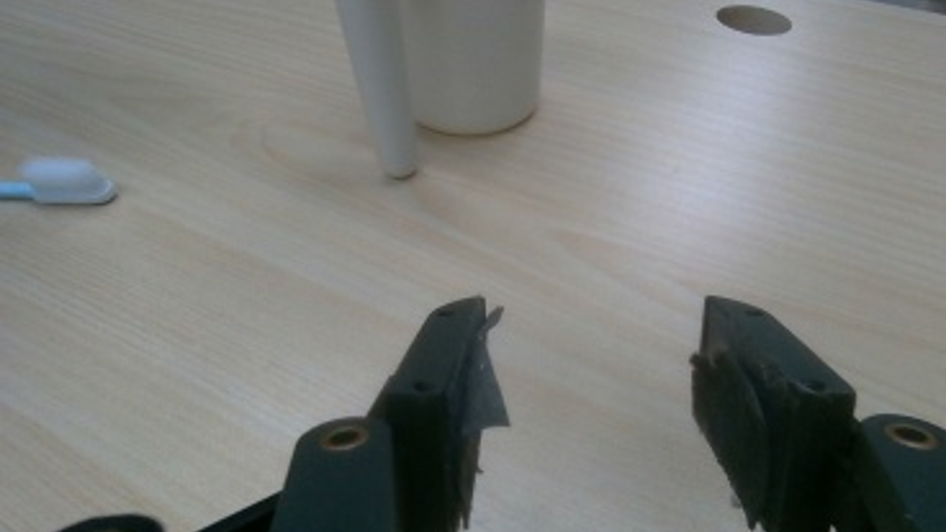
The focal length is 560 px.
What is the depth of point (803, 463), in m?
0.073
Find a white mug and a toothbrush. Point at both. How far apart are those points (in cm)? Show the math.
White mug: pixel (443, 50), depth ≈ 23.0 cm
Toothbrush: pixel (62, 181), depth ≈ 22.0 cm
Difference in the image plane ≈ 15.9 cm
Depth difference = 23.0 - 22.0 = 1.0 cm
Straight-line distance = √(difference in the image plane² + depth difference²) = √(15.9² + 1.0²) = 15.9 cm
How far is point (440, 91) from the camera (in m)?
0.245
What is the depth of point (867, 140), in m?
0.279
